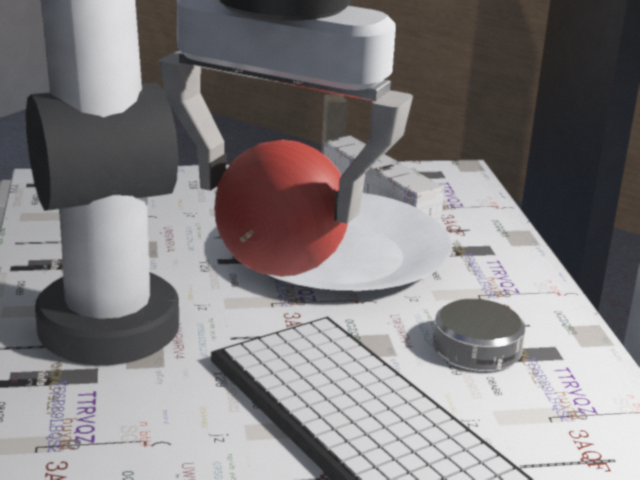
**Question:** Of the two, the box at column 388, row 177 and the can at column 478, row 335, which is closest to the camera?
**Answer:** The can is closer to the camera.

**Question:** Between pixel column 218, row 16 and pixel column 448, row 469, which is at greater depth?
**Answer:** Pixel column 448, row 469, it's more distant.

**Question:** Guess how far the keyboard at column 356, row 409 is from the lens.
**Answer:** That's 931 mm.

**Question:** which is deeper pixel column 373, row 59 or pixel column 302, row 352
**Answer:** Pixel column 302, row 352 is farther.

